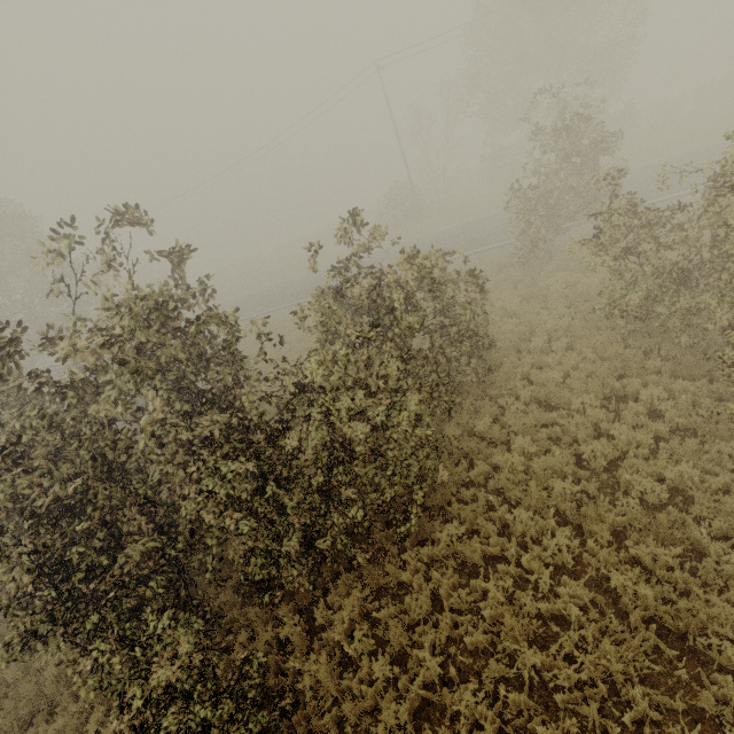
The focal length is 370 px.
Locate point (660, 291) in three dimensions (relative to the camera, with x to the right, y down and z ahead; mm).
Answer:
(6699, -1717, 8391)

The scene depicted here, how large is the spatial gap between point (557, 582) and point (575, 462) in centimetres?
251

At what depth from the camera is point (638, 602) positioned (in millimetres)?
5105

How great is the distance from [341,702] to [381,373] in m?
5.12

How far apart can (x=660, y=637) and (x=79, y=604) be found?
8.91m

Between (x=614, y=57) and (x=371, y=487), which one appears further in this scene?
(x=614, y=57)

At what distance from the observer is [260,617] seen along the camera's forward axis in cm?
724

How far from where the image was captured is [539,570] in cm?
623

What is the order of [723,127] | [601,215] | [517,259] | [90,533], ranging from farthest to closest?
[723,127]
[517,259]
[601,215]
[90,533]

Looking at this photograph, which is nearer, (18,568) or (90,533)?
(18,568)

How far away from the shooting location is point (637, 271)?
28.7 ft

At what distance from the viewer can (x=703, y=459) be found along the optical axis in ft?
21.1

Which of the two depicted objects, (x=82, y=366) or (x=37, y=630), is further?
(x=82, y=366)

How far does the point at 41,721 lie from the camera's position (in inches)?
284

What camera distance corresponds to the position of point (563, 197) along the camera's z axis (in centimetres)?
1477

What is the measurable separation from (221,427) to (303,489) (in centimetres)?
198

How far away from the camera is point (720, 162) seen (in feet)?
21.5

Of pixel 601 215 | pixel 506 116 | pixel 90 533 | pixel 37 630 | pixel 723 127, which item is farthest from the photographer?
pixel 506 116

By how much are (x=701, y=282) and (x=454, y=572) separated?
26.9 ft

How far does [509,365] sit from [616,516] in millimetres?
5158

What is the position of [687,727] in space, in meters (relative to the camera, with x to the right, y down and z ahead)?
(3.81, 4.29, 4.37)

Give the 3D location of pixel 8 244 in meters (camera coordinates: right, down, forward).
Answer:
(-21.68, -7.39, 22.20)

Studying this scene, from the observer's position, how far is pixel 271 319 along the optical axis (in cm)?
2575
